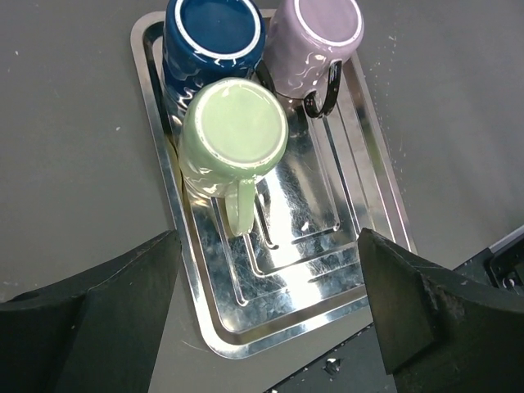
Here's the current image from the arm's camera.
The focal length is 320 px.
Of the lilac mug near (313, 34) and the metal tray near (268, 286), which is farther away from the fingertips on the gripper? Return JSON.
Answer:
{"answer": "lilac mug"}
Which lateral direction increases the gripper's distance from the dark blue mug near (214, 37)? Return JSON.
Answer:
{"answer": "right"}
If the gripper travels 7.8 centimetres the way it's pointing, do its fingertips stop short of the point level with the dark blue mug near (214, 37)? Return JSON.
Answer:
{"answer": true}
